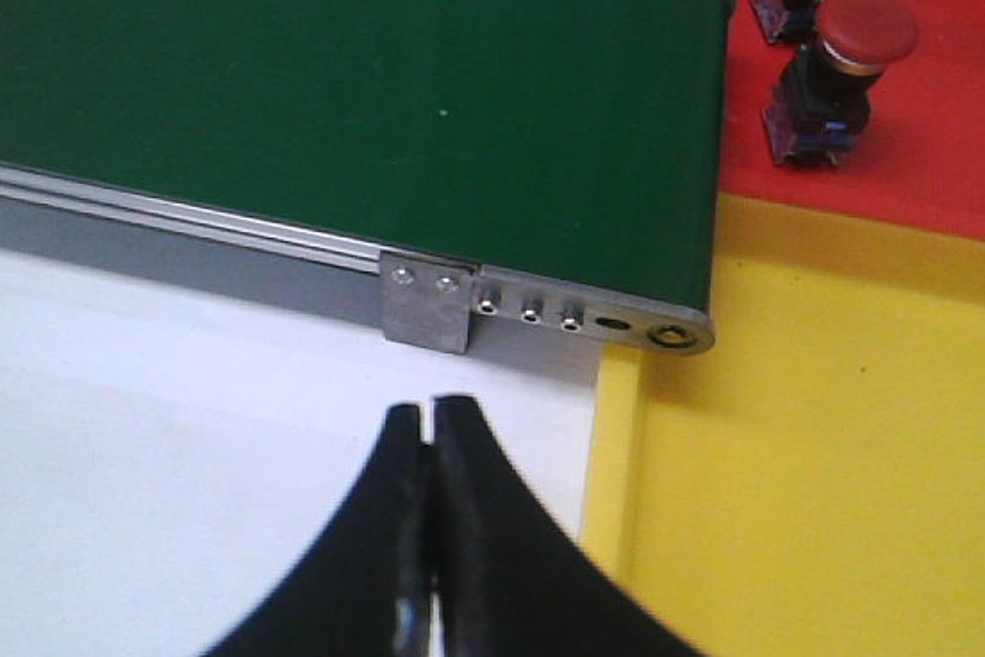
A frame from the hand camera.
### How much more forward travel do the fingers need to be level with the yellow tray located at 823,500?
0.171 meters.

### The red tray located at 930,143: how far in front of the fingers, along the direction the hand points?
0.298 meters.

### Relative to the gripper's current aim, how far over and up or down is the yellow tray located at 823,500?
0.141 meters right / 0.135 meters down.

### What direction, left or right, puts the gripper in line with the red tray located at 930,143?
Right.

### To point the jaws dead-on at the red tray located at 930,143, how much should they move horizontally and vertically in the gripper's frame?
0.227 meters right / 0.035 meters down.

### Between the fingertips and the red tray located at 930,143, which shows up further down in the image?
The fingertips.

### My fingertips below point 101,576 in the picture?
No.

